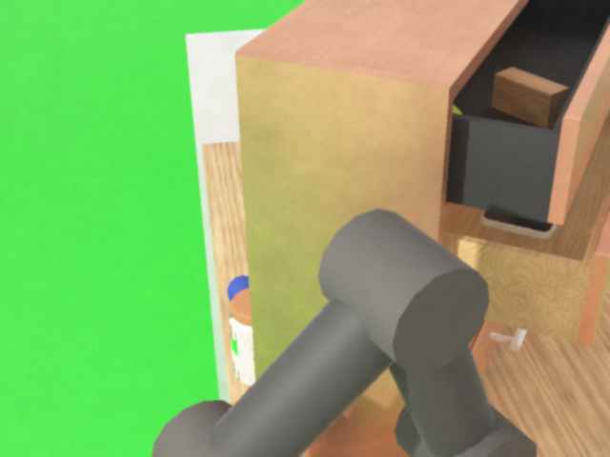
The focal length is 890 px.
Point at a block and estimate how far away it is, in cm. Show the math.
Position in the image: (528, 97)
Endpoints: (519, 118), (535, 75)
Size in pixels = √((535 - 519)² + (118 - 75)²) = 46 px
Physical size ≈ 4.2 cm
Distance from the camera = focal length · physical size / size in pixels = 890 · 4.2 / 46 = 81.3 cm
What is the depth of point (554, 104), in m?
0.817
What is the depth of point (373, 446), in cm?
87.3
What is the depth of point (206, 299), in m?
2.327
